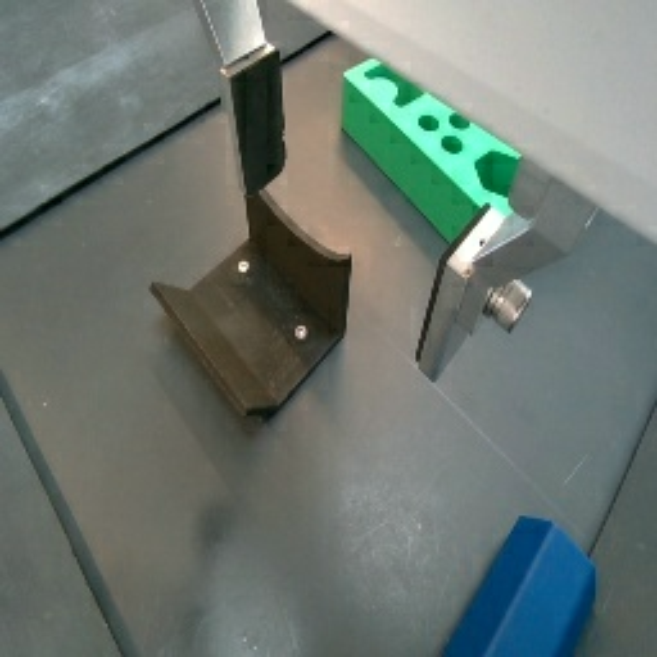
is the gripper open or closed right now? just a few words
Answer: it's open
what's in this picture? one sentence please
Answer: a robot gripper hangs over a dark grey surface with a black cradle-like bracket, a green block with holes in it and a blue angular object.
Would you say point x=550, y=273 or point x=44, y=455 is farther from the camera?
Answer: Point x=550, y=273
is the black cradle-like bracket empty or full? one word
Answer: empty
